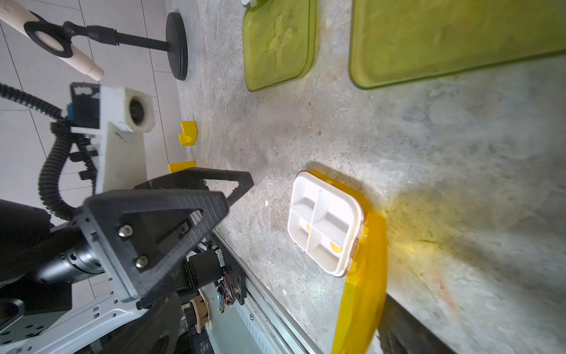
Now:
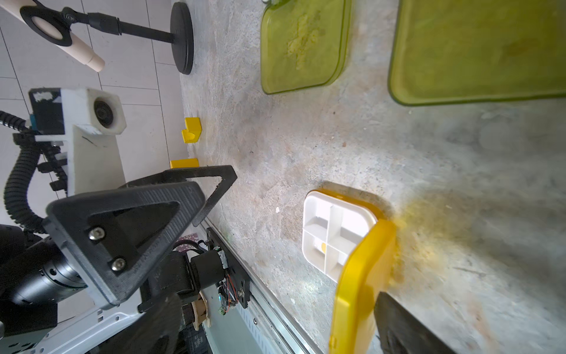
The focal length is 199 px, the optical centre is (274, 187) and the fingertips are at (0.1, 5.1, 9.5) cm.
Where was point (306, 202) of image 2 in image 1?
[295, 185]
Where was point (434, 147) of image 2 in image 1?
[394, 126]
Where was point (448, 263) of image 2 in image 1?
[413, 236]
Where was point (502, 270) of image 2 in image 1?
[457, 237]
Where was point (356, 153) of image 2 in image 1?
[330, 140]
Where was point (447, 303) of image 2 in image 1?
[415, 275]
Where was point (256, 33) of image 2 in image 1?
[240, 36]
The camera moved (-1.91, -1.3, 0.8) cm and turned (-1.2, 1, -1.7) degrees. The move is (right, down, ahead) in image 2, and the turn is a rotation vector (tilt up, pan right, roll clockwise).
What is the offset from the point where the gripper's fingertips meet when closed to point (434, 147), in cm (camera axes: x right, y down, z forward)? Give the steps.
Match in image 1: (394, 126)
Lens distortion: small
Without the rotation = (394, 126) rotated by (1.2, -1, 1.7) degrees = (392, 126)
Parallax in x = 392 - 434 = -42 px
Pixels from centre = 392 - 274 = 118 px
Depth = (focal length × move right - pixels from centre × move ahead) / parallax = (199 × (-1.91) - 118 × 0.8) / (-42) = (-380.09 - 94.4) / (-42) = -474.49 / (-42) = 11.3 cm
Right of the camera ≈ 9.2 cm
Down from the camera ≈ -2.1 cm
Offset = (right, down, depth) - fingertips = (9.2, -2.1, 11.3) - (0.1, 5.1, 9.5) = (9.1, -7.2, 1.8) cm
Is that point where the fingertips would close? no
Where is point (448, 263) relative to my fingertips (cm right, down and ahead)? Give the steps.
Match in image 1: (413, 236)
Lens distortion: small
Without the rotation = (413, 236) rotated by (1.2, -1, 1.7) degrees = (406, 235)
Parallax in x = 406 - 448 = -42 px
Pixels from centre = 406 - 274 = 132 px
Depth = (focal length × move right - pixels from centre × move ahead) / parallax = (199 × (-1.91) - 132 × 0.8) / (-42) = (-380.09 - 105.6) / (-42) = -485.69 / (-42) = 11.6 cm
Right of the camera ≈ 10.2 cm
Down from the camera ≈ 4.1 cm
Offset = (right, down, depth) - fingertips = (10.2, 4.1, 11.6) - (0.1, 5.1, 9.5) = (10.1, -1.0, 2.1) cm
Is that point where the fingertips would close? no
